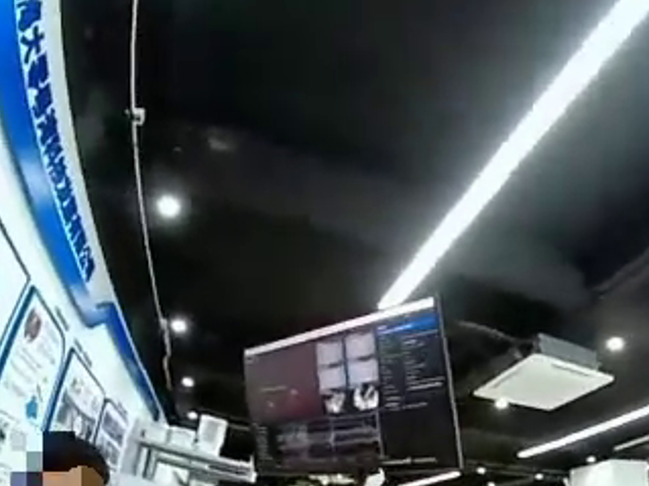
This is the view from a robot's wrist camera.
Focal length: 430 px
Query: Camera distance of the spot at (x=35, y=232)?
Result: 182.7 cm
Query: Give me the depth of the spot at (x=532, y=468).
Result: 461.5 cm
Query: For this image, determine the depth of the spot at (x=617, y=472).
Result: 427.1 cm
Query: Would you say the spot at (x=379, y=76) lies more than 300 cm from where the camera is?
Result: no
